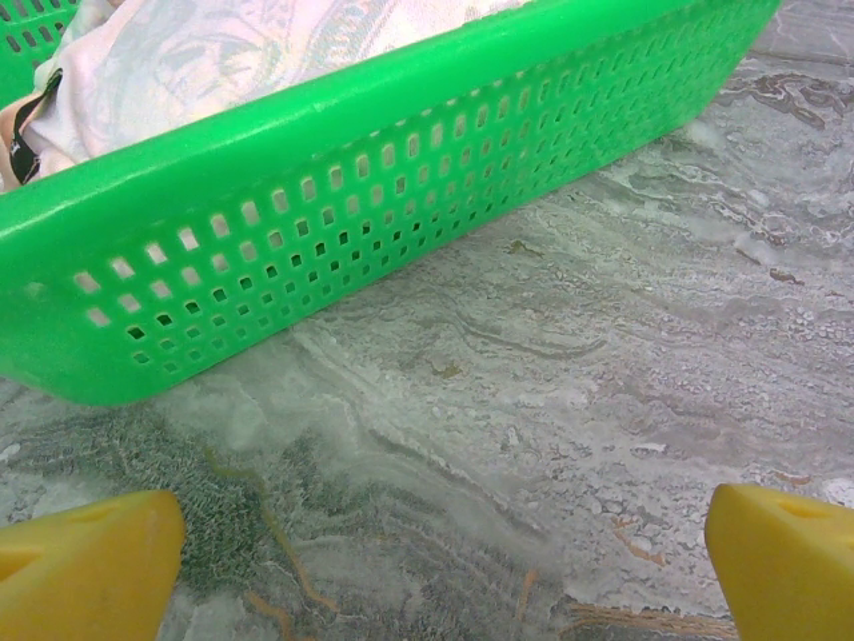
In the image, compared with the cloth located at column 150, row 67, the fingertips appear lower.
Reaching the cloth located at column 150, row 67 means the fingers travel 4.1 inches left, 2.9 inches up and 5.4 inches forward.
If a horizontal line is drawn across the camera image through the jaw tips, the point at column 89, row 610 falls below it.
